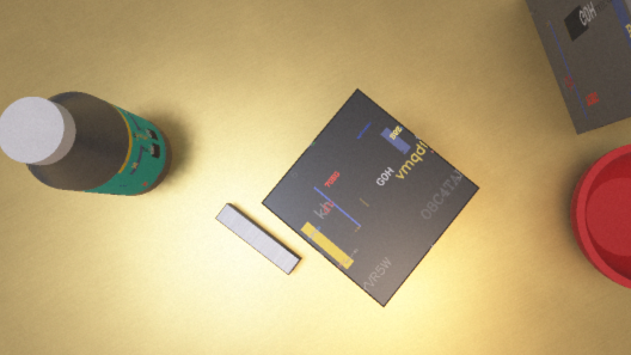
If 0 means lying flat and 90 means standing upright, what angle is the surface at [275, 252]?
0 deg
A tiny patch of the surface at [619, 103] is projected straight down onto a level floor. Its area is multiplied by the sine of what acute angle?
0 deg
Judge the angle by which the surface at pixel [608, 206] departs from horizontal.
0 deg
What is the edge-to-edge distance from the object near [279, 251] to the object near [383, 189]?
0.8 in
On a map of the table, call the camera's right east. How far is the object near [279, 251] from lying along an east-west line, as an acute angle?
37 deg
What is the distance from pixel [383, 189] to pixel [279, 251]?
5.9 in
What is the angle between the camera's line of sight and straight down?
5 deg
